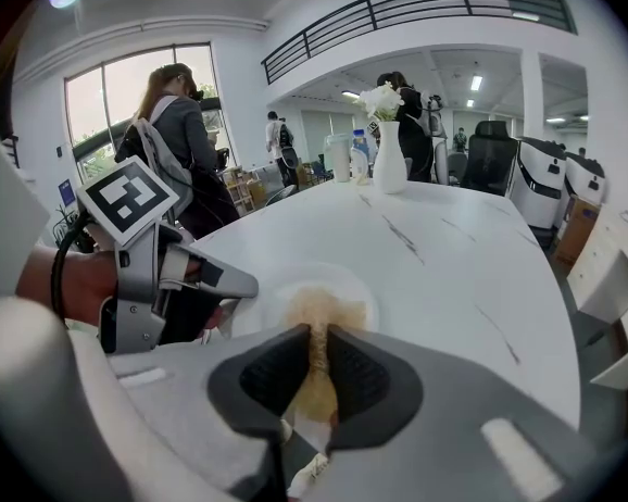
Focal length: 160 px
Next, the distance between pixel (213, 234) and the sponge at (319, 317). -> around 439 millimetres
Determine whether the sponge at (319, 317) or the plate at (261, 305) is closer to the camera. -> the sponge
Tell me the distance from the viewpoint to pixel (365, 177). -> around 546 millimetres
